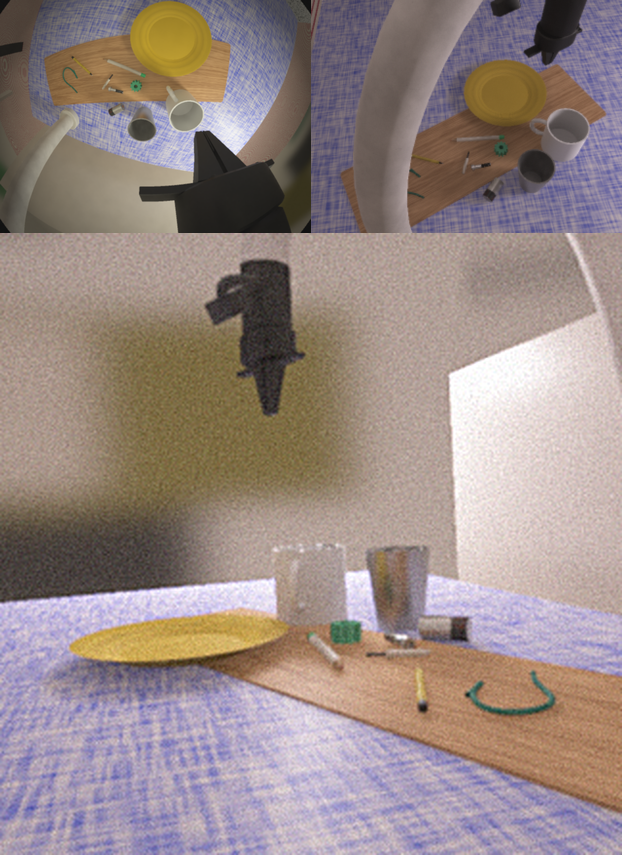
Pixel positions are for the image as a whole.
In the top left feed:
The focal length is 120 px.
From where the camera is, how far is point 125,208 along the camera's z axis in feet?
1.30

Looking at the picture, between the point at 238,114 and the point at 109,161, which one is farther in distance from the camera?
the point at 109,161

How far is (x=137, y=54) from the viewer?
270 mm

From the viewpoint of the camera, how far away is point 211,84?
329 millimetres

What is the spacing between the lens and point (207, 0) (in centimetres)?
19.4

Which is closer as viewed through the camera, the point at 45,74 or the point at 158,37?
the point at 158,37

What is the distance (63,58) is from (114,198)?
1.987ft

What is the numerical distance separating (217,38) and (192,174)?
809 mm

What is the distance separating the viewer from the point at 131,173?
0.58 m

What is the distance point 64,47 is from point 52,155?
1.737 feet

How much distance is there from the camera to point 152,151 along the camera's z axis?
1.542 feet

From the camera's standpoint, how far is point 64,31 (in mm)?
221

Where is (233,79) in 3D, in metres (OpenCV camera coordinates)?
(0.265, -0.127, 0.320)

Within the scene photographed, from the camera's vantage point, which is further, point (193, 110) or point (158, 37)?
point (193, 110)

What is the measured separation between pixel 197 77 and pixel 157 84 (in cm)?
12.1

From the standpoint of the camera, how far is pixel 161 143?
0.45 meters

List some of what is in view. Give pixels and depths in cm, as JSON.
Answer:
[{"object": "pen", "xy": [125, 67], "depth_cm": 29.4}, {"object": "plate", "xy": [170, 39], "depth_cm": 26.1}, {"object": "gear", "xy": [135, 87], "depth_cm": 32.3}, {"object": "cup", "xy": [142, 126], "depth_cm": 36.8}, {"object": "mug", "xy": [183, 111], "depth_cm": 37.2}, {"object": "bolt", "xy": [115, 90], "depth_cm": 32.3}]

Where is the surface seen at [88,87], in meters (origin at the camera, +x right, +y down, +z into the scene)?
(-0.218, -0.094, 0.326)
